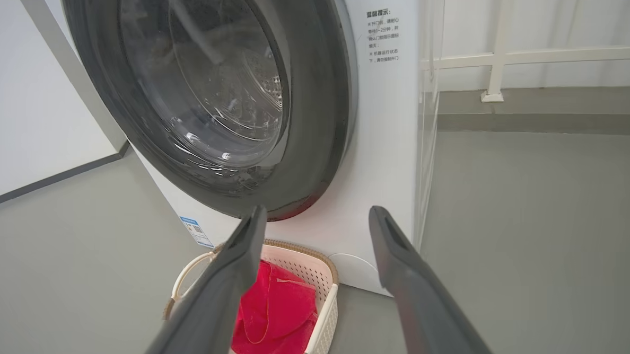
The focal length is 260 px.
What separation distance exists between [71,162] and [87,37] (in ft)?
6.186

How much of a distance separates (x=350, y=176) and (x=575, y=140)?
99.3 centimetres

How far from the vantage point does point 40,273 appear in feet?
2.822

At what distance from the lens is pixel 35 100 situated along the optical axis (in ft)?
4.977

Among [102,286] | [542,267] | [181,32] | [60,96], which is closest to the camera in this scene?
[181,32]

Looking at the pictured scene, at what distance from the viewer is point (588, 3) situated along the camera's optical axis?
847 millimetres

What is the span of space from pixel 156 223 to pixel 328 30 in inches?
39.49

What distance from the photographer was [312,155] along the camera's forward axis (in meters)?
0.348

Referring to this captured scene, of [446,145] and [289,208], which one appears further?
[446,145]

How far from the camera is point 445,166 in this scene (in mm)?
904

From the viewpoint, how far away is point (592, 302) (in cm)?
45.5

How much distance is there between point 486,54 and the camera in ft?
3.400

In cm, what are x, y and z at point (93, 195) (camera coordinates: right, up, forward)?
(-119.9, -10.0, 134.4)

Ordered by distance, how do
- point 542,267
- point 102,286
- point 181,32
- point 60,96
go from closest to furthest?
point 181,32 → point 542,267 → point 102,286 → point 60,96

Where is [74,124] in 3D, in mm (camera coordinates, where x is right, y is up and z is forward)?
(-1573, 344, 1631)

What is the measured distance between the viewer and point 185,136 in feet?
1.630

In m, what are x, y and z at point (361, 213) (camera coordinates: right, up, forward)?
(0.073, -0.059, 0.416)

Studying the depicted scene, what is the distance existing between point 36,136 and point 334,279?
2.233m

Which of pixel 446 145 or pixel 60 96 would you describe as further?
pixel 60 96

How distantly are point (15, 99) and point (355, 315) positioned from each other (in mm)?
2281

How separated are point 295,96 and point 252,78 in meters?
0.138

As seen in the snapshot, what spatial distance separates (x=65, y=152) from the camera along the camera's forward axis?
1.683 meters

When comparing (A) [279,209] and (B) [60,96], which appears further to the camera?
(B) [60,96]
